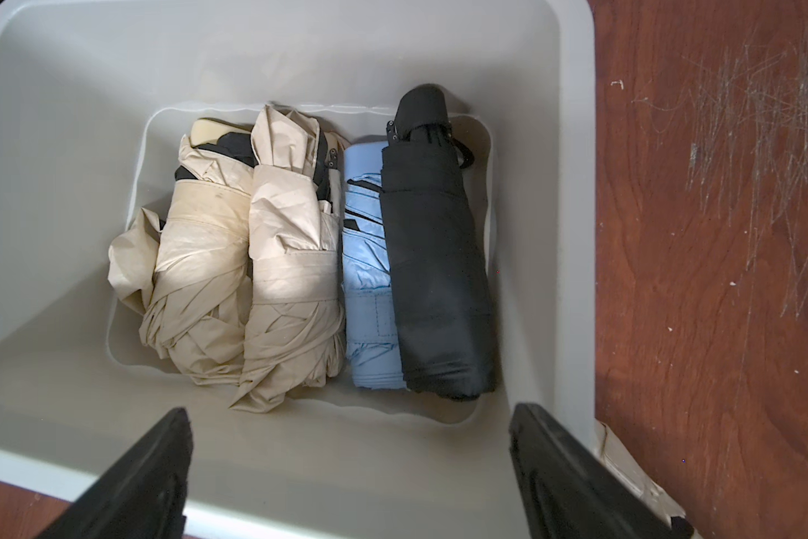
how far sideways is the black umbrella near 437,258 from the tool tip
Right by 1.5 in.
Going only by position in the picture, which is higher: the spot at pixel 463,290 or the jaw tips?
The spot at pixel 463,290.
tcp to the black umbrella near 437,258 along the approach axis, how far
4.0 in.
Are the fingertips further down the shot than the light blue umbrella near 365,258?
Yes.
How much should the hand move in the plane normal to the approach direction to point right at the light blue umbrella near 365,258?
Right by 0.1 in, down by 1.6 in.
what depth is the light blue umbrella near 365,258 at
9.5 in.
